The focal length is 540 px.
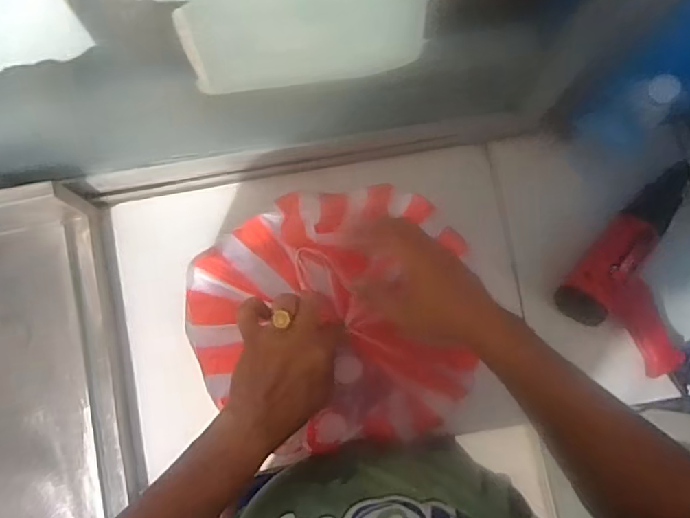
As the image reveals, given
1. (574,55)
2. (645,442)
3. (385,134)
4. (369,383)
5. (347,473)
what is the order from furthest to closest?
(385,134) > (574,55) > (369,383) > (347,473) > (645,442)

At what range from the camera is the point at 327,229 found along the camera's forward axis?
0.541 m

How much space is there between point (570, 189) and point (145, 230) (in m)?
0.696

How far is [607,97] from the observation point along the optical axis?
2.406 feet

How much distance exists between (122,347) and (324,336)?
385 mm

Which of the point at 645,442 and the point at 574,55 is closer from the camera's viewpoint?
the point at 645,442

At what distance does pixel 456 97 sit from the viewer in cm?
79.1

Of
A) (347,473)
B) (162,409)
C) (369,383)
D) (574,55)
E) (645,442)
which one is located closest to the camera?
(645,442)

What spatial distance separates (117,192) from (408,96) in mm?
440

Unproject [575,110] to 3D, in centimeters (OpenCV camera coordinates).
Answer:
(30.7, -19.7, 74.6)

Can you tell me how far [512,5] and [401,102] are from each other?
255mm

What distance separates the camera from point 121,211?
92.7cm

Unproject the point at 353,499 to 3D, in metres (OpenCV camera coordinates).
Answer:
(0.006, 0.189, 0.413)

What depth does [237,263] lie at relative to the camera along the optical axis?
568 mm

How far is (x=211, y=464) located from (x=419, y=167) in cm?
54.5

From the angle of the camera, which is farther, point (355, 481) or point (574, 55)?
point (574, 55)

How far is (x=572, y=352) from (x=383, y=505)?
459 millimetres

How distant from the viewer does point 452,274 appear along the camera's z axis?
1.525 ft

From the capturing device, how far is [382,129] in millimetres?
821

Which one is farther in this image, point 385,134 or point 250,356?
point 385,134

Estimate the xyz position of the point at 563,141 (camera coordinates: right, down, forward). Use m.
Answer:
(0.299, -0.159, 0.762)

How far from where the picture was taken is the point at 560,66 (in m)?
0.725

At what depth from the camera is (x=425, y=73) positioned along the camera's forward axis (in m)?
0.795
